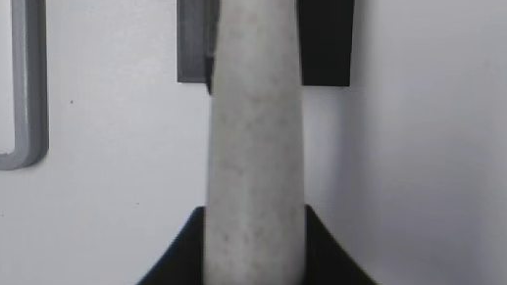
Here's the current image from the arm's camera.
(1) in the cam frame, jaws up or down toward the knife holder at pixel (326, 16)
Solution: Up
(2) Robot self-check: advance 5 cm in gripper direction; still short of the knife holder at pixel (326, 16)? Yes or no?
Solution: Yes
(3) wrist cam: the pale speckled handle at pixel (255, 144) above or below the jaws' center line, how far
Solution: 3.8 cm up
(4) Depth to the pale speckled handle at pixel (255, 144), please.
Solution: 8.4 cm
